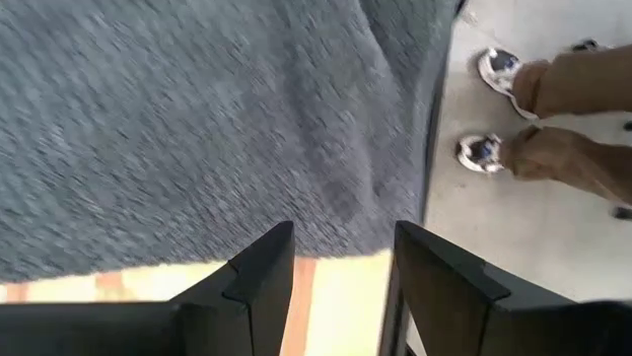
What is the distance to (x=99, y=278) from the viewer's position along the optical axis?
0.195m

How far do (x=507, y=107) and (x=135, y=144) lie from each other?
3.929 feet

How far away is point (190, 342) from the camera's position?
37 millimetres

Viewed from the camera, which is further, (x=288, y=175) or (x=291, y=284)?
(x=288, y=175)

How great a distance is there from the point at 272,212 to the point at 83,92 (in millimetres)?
127

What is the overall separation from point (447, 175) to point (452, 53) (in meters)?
0.392

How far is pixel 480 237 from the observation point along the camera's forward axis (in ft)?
3.706

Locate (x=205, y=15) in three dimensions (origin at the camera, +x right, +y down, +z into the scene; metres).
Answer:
(-0.065, -0.095, 0.192)

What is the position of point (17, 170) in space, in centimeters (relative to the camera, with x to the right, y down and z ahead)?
(-15.9, -0.4, 17.5)

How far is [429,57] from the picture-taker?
221 mm

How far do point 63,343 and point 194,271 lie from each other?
181 mm

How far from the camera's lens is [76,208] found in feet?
0.619

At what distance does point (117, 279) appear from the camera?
0.197 metres

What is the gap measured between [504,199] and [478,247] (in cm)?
19.4

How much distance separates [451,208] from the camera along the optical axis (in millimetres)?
1097

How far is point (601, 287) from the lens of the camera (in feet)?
4.009

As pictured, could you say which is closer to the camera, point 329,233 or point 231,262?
point 231,262

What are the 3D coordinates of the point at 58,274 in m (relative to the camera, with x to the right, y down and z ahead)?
(-0.150, 0.056, 0.190)

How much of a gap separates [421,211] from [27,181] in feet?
0.784

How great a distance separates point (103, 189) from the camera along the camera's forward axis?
0.626 feet

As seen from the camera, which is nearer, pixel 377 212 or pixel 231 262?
pixel 231 262
